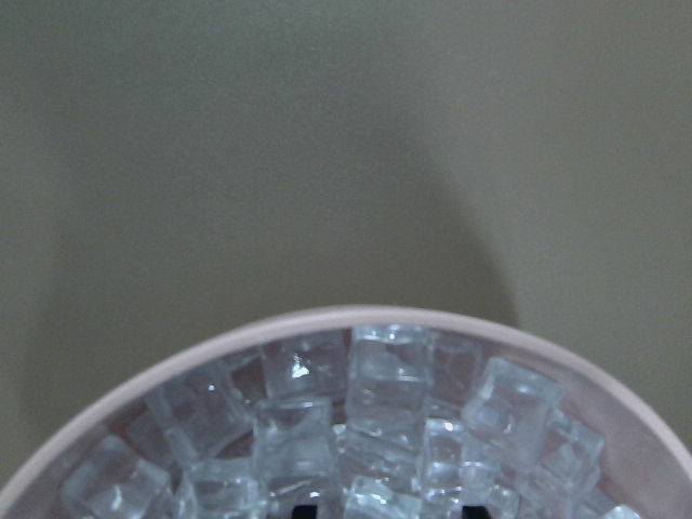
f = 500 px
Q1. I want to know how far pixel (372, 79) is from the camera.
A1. ~19.7 cm.

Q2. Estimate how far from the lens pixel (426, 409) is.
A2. ~14.9 cm.

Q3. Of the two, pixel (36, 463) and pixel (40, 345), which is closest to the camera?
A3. Pixel (36, 463).

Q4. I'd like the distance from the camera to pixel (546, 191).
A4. ~21.1 cm.

